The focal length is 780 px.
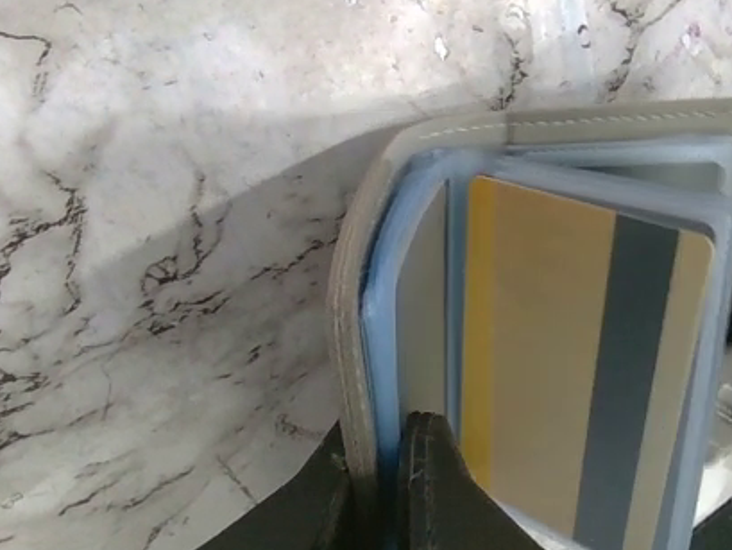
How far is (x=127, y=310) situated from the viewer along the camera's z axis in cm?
16.2

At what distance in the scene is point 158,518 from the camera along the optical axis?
0.18m

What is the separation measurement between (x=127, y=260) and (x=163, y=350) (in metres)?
0.02

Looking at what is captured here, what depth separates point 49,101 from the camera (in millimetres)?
144

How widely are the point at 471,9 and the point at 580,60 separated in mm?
35

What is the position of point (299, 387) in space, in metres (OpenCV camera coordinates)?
(-0.016, 0.027, 0.188)

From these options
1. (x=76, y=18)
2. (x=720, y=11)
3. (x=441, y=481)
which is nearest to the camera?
(x=441, y=481)

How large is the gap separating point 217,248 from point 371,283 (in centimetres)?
5.5

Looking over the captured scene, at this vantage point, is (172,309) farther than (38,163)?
Yes

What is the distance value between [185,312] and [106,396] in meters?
0.02

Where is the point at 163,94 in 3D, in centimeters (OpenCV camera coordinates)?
(-3.8, -3.4, 15.2)

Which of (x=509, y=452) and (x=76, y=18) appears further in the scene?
(x=509, y=452)

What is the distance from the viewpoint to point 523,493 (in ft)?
0.60

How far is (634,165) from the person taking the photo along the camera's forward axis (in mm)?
165

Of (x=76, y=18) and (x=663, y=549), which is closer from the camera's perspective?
(x=76, y=18)

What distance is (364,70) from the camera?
0.550 ft

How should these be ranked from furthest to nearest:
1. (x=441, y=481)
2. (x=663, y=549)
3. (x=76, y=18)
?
(x=663, y=549) → (x=76, y=18) → (x=441, y=481)

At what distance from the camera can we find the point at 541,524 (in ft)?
0.59

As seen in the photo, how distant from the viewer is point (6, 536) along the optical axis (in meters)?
0.17

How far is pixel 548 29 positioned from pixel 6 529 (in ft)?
0.54

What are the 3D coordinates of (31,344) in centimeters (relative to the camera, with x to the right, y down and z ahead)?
(-6.5, 1.4, 15.6)

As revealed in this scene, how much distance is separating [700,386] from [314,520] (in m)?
0.09

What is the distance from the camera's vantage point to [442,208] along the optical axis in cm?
16.4
